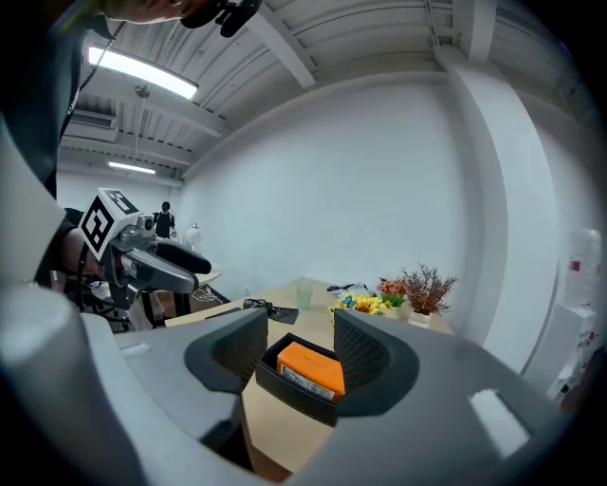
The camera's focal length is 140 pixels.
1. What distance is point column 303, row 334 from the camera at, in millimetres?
477
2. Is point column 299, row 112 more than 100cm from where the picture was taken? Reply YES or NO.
YES.
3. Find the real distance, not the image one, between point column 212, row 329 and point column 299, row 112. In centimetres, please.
188.6
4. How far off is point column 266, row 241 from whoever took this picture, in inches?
59.3
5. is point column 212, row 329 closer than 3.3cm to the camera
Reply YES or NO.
NO.
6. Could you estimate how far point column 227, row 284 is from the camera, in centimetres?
195.9
